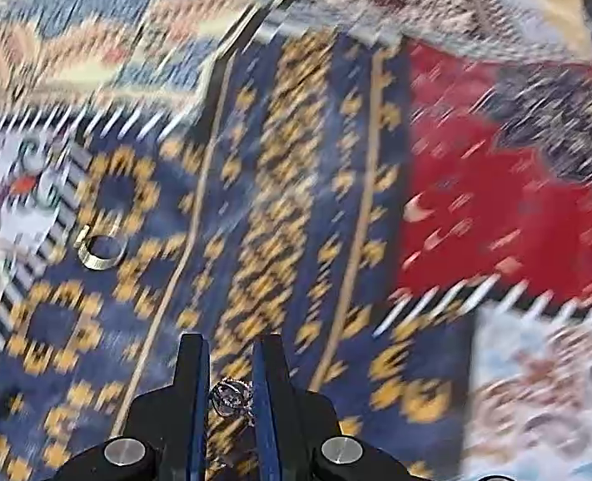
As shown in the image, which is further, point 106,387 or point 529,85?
point 529,85

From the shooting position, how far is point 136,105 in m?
0.227

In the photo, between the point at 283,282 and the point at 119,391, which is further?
the point at 283,282

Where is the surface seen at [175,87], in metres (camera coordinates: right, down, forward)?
(-0.055, -0.071, 0.228)

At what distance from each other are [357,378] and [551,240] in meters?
0.077

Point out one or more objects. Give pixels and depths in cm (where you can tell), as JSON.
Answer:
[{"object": "patchwork bedspread", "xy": [529, 209], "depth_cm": 16.2}, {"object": "small silver earring", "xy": [230, 396]}, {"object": "gold ring", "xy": [102, 250]}]

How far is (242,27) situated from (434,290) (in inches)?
7.35

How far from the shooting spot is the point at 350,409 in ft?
0.453

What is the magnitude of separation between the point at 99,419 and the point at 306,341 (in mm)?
79

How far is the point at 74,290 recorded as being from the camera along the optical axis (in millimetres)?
195

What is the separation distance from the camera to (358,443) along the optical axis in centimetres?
8.3

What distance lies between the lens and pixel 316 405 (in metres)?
0.094

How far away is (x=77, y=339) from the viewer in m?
0.182

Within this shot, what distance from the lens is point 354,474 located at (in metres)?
0.075

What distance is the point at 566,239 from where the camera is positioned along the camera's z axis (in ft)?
0.508

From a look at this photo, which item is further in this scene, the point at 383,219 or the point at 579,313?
the point at 383,219

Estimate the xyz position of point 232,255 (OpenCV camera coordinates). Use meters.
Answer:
(-0.026, 0.006, 0.208)

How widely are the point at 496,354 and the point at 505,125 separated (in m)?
0.110
